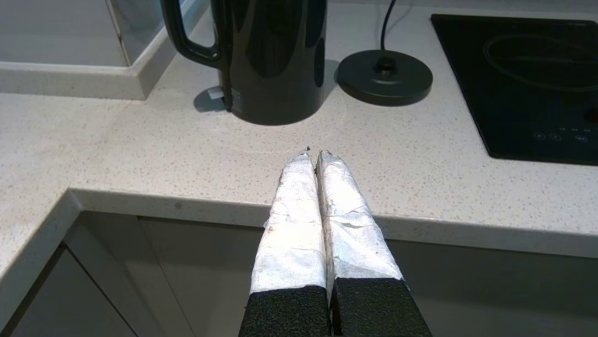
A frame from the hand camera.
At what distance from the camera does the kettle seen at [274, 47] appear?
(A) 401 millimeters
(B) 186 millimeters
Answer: (A)
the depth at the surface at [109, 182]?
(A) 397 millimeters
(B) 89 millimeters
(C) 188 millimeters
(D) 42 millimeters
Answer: (A)
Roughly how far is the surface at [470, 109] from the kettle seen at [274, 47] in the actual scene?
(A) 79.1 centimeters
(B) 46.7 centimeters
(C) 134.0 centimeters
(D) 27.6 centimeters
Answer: (D)
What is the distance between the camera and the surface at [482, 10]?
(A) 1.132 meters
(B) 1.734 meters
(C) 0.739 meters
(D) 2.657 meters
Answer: (C)
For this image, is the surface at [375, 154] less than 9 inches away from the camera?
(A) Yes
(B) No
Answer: (B)
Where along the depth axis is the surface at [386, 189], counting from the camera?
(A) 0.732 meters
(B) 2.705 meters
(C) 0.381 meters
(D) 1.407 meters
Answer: (C)
